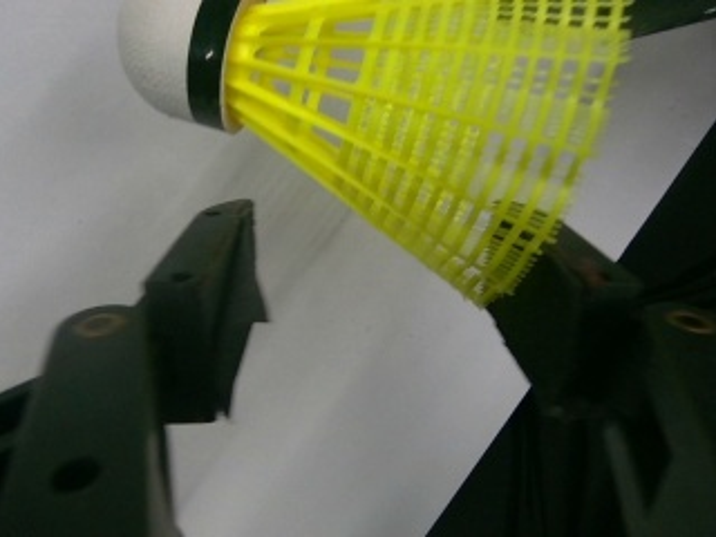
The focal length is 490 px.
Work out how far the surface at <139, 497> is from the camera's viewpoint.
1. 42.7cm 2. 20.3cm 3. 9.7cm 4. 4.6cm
4
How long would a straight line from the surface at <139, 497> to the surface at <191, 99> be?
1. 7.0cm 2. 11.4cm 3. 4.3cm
1
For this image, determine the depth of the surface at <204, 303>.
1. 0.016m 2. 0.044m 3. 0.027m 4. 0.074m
4
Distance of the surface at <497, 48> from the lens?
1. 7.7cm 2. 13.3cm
1
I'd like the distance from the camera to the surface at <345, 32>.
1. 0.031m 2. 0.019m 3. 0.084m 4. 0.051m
3
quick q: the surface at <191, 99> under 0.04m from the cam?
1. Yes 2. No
2
